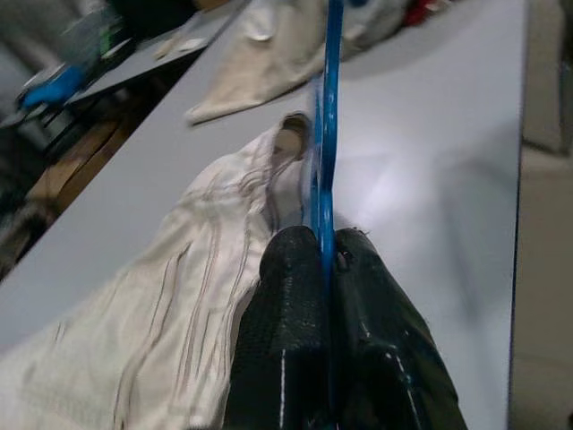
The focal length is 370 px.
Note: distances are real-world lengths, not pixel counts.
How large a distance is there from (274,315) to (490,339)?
21.2 centimetres

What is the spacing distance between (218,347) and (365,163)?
22.1 centimetres

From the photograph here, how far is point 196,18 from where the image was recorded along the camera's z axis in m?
1.16

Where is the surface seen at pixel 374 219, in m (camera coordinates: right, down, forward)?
(0.075, 0.005, 0.314)

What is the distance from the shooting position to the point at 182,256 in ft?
1.10

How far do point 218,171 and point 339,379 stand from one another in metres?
0.31

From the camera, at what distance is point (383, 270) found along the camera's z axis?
0.07m

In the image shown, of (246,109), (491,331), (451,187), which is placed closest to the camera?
(491,331)

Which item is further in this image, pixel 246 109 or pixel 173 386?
pixel 246 109

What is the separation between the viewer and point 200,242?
0.34m

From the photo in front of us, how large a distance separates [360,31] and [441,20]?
107 mm

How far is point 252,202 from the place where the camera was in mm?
309

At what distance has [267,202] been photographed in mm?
296

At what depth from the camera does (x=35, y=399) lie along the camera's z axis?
292mm

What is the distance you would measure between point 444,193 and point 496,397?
0.15m

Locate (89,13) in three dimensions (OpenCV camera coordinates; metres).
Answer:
(-0.701, -0.703, 1.273)

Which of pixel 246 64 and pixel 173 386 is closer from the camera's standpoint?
pixel 173 386

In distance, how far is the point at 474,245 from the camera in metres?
0.26

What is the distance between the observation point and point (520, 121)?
1.030 feet

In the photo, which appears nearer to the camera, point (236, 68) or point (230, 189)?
point (230, 189)

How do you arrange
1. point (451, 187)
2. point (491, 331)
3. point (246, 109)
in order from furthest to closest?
1. point (246, 109)
2. point (451, 187)
3. point (491, 331)

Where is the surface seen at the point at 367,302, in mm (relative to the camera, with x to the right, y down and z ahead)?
(14, 16, 64)
